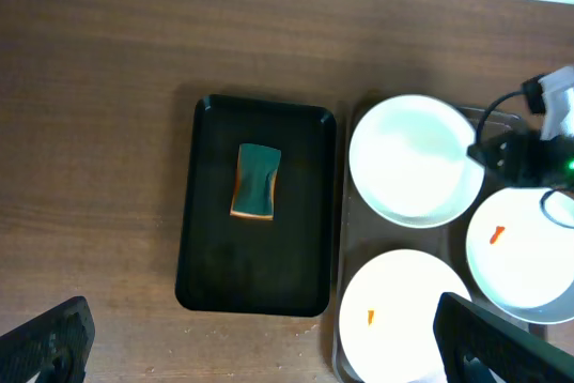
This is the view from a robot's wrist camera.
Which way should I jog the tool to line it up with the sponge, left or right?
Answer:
Left.
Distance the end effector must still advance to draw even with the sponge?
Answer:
358 mm.
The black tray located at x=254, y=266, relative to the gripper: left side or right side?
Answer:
Left.
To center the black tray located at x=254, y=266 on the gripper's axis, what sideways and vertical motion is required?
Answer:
Left: 16 mm; down: 220 mm.
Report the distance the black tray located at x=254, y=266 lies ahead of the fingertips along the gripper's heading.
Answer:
298 mm.
